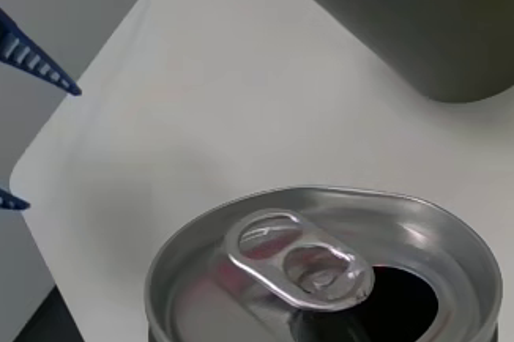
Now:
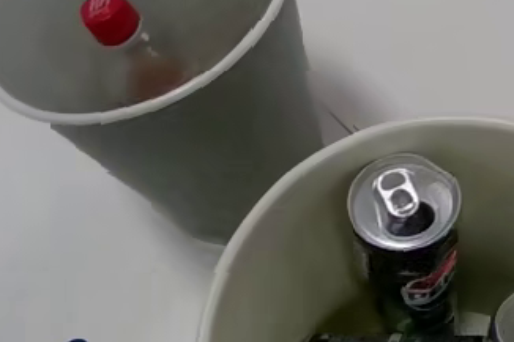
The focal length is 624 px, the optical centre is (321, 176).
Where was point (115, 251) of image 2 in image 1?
[387, 144]
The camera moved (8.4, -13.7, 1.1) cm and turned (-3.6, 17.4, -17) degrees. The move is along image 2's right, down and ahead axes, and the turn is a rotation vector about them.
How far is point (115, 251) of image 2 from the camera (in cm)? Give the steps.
In image 1: (387, 144)
Lens distortion: small
With the camera's turn undone = (387, 144) rotated by (3.6, -17.4, 17) degrees = (211, 97)
Disparity in y = 97 - 251 = -154 px
Pixels from centre = 97 - 176 = -79 px
Depth = (focal length · move down - pixels from centre · move ahead) / disparity = (624 · (-13.7) - (-79) · 1.1) / (-154) = (-8548.8 - (-86.9)) / (-154) = -8461.9 / (-154) = 54.9 cm
